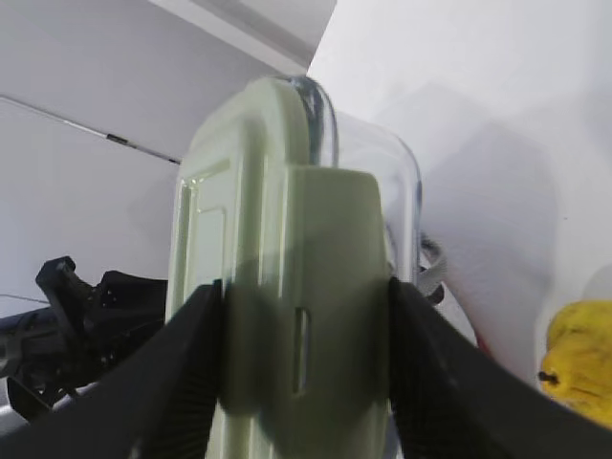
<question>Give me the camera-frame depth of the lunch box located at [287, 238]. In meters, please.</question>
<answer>0.102</answer>
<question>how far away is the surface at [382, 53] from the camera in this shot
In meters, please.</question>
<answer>0.638</answer>
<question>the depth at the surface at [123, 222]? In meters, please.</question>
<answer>1.137</answer>
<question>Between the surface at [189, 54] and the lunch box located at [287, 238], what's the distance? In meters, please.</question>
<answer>1.246</answer>
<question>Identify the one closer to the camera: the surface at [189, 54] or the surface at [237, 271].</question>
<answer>surface at [237, 271]</answer>
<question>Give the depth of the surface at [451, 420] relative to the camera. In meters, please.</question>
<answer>0.069</answer>
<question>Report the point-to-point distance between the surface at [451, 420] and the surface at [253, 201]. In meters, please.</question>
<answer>0.065</answer>
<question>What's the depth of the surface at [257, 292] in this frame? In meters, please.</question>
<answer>0.107</answer>
